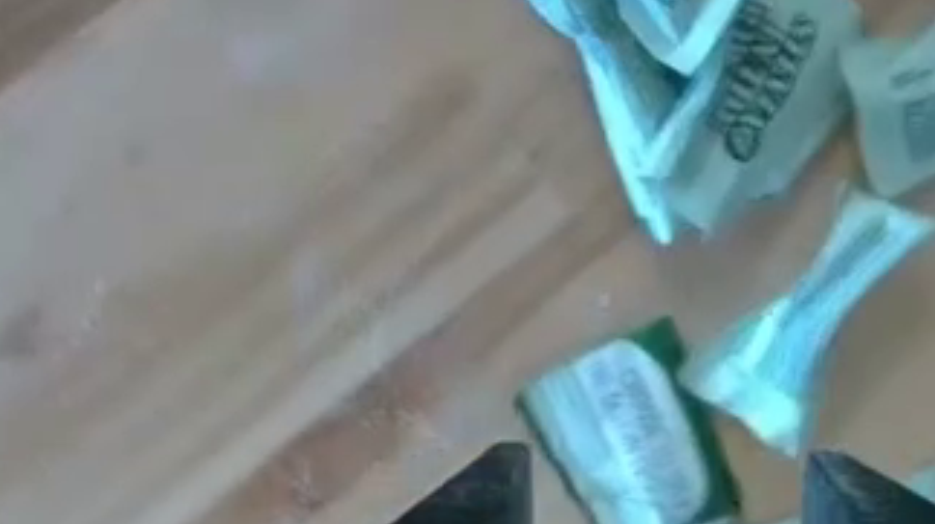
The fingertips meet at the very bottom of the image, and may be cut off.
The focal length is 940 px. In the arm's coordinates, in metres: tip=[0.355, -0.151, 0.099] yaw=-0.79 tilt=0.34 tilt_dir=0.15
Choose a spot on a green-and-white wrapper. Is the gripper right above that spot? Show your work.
Green-and-white wrapper: at (751, 374)
Where the gripper would land: (553, 392)
Offset right in the picture ≈ 0.042 m
Offset up in the picture ≈ 0.004 m
Picture right, in the arm's axes = (cos(yaw), sin(yaw)) = (cos(-0.79), sin(-0.79)) = (0.704, -0.710)
Picture up, in the arm's axes = (-sin(yaw), cos(yaw)) = (0.710, 0.704)
Move = offset right × picture right + offset up × picture up = 0.042 × (0.704, -0.710) + 0.004 × (0.710, 0.704) = (0.032, -0.027) m
Target = tip + move = (0.355, -0.151) + (0.032, -0.027) = (0.387, -0.178) m
Distance to move = √(0.032² + (-0.027)²) = 0.042 m
Lined up (within 0.02 m)? 0.042 ≥ 0.02, so no
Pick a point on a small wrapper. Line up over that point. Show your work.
Small wrapper: at (623, 429)
Where the gripper would land: (553, 392)
Offset right in the picture ≈ 0.015 m
Offset up in the picture ≈ -0.009 m
Picture right, in the arm's axes = (cos(yaw), sin(yaw)) = (cos(-0.79), sin(-0.79)) = (0.704, -0.710)
Picture up, in the arm's axes = (-sin(yaw), cos(yaw)) = (0.710, 0.704)
Move = offset right × picture right + offset up × picture up = 0.015 × (0.704, -0.710) + (-0.009) × (0.710, 0.704) = (0.004, -0.017) m
Target = tip + move = (0.355, -0.151) + (0.004, -0.017) = (0.359, -0.168) m
Distance to move = √(0.004² + (-0.017)²) = 0.017 m
Lined up before the move (within 0.02 m)? 0.017 < 0.02, so yes
